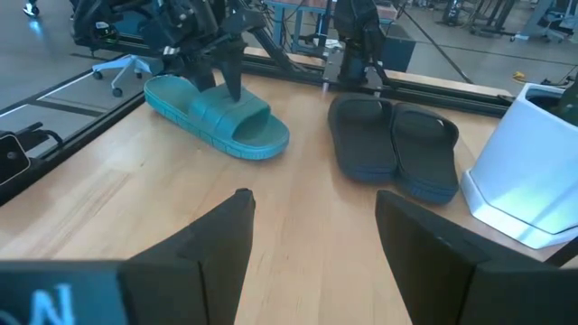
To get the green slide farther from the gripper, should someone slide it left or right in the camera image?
left

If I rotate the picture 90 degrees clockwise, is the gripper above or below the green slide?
below

